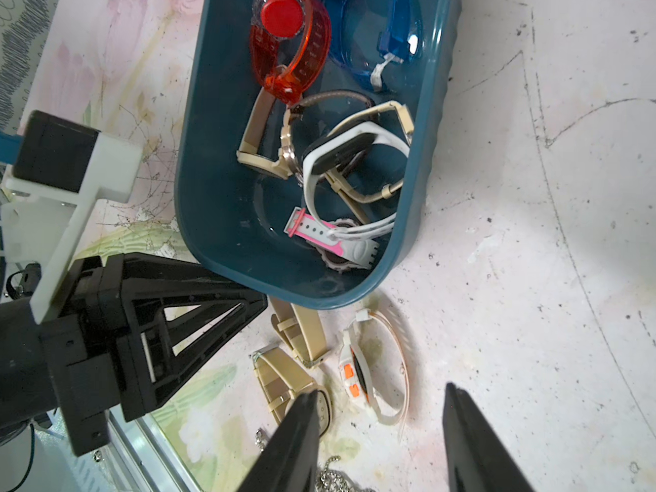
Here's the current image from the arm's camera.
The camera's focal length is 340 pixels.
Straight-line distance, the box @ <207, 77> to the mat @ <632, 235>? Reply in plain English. The distance of the box @ <207, 77> from the mat @ <632, 235> is about 27 centimetres.
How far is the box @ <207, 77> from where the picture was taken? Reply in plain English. Seen from the camera, the box @ <207, 77> lies at a depth of 23 centimetres.
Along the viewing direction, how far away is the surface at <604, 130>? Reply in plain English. In this image, the depth of the surface at <604, 130> is roughly 16 centimetres.
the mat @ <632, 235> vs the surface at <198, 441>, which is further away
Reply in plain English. In this photo, of the mat @ <632, 235> and the surface at <198, 441>, the more distant one is the surface at <198, 441>.
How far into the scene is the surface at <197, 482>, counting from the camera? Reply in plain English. Along the camera's viewing axis, the surface at <197, 482> is 33 centimetres out.
